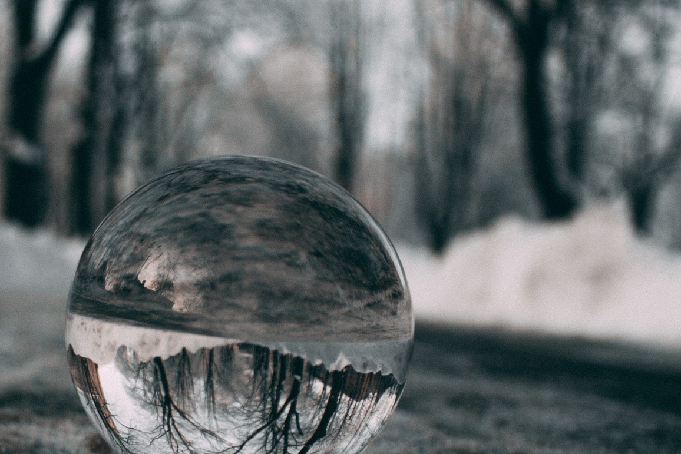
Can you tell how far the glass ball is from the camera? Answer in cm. 22.0
